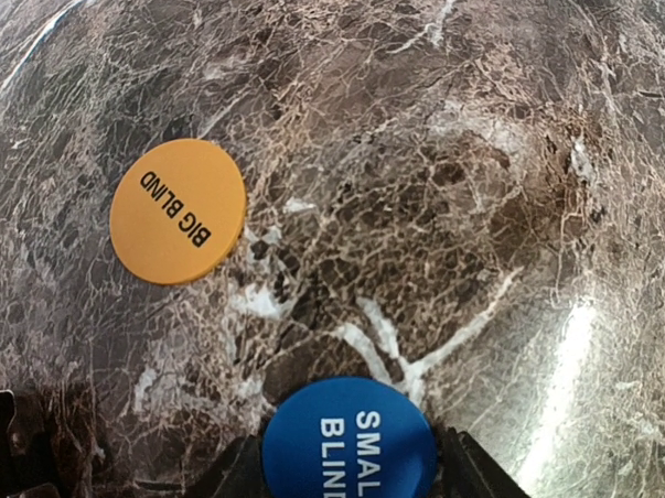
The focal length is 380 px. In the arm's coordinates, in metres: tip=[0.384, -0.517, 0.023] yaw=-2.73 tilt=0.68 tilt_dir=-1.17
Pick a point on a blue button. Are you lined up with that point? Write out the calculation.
Blue button: at (349, 447)
Where the gripper would land if it went straight down: (352, 454)
Error right in the image ≈ -0.001 m
Error up in the image ≈ 0.002 m
Image right, in the arm's axes = (cos(yaw), sin(yaw)) = (cos(-2.73), sin(-2.73)) = (-0.916, -0.400)
Image up, in the arm's axes = (-sin(yaw), cos(yaw)) = (0.400, -0.916)
Move = error right · image right + error up · image up = -0.001 · (-0.916, -0.400) + 0.002 · (0.400, -0.916) = (0.002, -0.001) m
Goal = tip + move = (0.384, -0.517) + (0.002, -0.001) = (0.386, -0.518) m
Distance to move = √(0.002² + (-0.001)²) = 0.002 m
Lined up (within 0.02 m)? 0.002 < 0.02, so yes
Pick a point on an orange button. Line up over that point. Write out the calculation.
Orange button: at (180, 202)
Where the gripper would land if it went straight down: (352, 454)
Error right in the image ≈ -0.053 m
Error up in the image ≈ 0.074 m
Image right, in the arm's axes = (cos(yaw), sin(yaw)) = (cos(-2.73), sin(-2.73)) = (-0.916, -0.400)
Image up, in the arm's axes = (-sin(yaw), cos(yaw)) = (0.400, -0.916)
Move = error right · image right + error up · image up = -0.053 · (-0.916, -0.400) + 0.074 · (0.400, -0.916) = (0.078, -0.047) m
Goal = tip + move = (0.384, -0.517) + (0.078, -0.047) = (0.462, -0.564) m
Distance to move = √(0.078² + (-0.047)²) = 0.091 m
Lined up to begin with (within 0.02 m)? 0.091 ≥ 0.02, so no
